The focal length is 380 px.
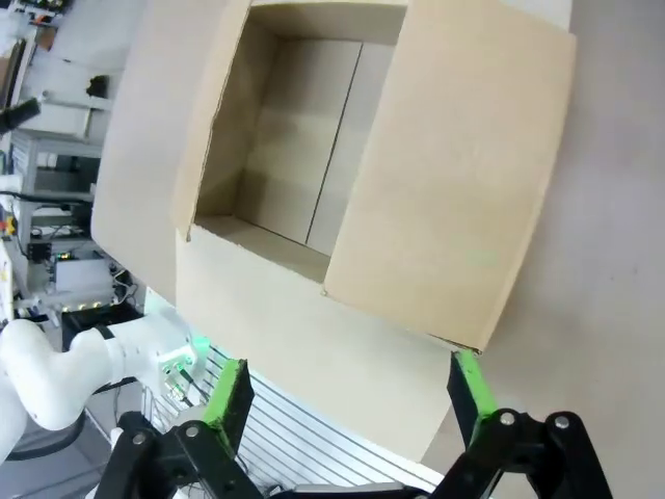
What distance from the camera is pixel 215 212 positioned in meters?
0.46

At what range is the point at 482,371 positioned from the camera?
0.34 metres

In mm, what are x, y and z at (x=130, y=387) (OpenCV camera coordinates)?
(-1373, 880, 2192)

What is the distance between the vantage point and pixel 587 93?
27.4 centimetres

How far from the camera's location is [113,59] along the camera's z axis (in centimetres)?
213.0

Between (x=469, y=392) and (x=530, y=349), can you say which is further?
(x=530, y=349)

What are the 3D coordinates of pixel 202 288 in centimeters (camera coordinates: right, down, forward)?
(-15.0, 3.6, 41.1)

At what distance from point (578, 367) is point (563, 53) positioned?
27.5 centimetres

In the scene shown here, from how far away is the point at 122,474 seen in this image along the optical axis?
72 mm

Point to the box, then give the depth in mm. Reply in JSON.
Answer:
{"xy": [313, 146], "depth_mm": 418}

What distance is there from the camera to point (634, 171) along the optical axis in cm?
26.0

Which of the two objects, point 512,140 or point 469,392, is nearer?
point 469,392

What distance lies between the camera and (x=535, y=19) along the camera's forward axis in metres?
0.19

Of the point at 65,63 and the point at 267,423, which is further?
the point at 65,63

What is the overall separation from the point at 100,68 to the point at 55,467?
10.217ft

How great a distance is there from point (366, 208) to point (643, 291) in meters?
0.27

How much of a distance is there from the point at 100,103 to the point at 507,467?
221.8cm

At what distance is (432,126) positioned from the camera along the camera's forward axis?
0.734ft
